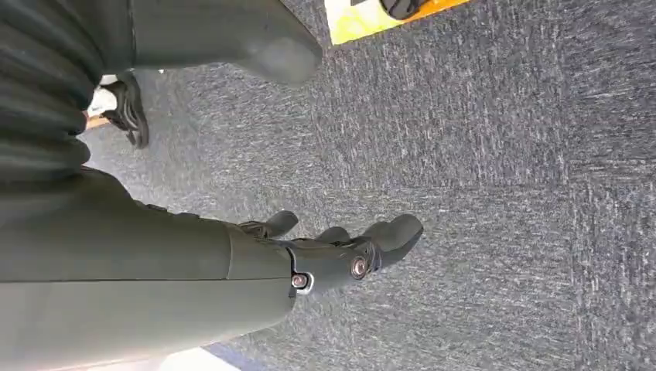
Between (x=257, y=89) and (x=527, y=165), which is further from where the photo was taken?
(x=257, y=89)

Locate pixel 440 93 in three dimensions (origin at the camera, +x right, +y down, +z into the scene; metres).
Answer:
(0.185, -0.157, 0.552)

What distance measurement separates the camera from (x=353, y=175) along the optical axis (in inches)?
27.95

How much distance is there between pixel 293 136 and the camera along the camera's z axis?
78.6cm

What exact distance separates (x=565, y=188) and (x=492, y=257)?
0.540ft

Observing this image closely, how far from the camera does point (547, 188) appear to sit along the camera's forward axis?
1.629 ft

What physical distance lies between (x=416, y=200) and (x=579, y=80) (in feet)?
1.005

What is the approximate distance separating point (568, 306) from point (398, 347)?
37.0cm

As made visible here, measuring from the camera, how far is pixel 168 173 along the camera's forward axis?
3.963 ft

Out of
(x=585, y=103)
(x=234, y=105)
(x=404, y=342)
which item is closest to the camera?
(x=585, y=103)

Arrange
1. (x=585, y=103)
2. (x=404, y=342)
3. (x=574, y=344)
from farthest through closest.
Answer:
(x=404, y=342), (x=574, y=344), (x=585, y=103)

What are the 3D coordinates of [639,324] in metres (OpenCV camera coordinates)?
(0.444, 0.195, 0.474)

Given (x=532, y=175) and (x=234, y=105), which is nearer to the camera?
(x=532, y=175)

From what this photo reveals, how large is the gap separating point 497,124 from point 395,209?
24.6cm

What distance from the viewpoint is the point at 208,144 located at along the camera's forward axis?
1.004 metres

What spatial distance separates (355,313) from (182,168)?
74.7cm

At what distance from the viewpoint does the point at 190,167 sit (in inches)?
43.15

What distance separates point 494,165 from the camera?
1.748 feet

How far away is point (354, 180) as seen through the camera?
0.711 meters

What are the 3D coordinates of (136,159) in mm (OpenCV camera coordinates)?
(-775, -115, 1344)

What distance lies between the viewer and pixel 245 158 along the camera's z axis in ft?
3.011

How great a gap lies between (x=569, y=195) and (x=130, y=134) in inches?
53.51

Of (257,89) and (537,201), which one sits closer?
(537,201)
